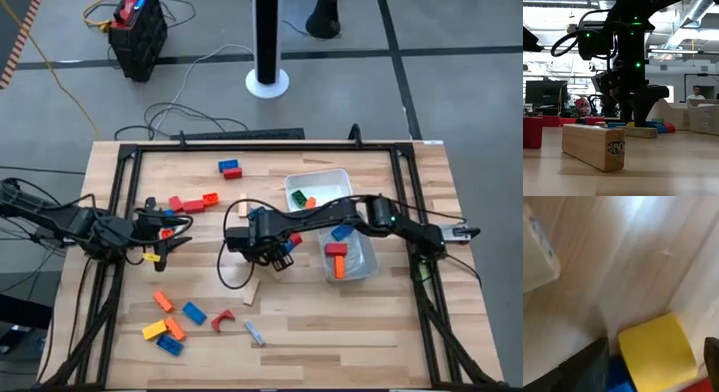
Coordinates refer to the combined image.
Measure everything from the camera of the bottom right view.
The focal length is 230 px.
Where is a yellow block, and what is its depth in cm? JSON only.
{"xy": [656, 354], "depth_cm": 10.0}
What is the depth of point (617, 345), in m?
0.115
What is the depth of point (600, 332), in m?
0.109
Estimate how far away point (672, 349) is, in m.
0.101
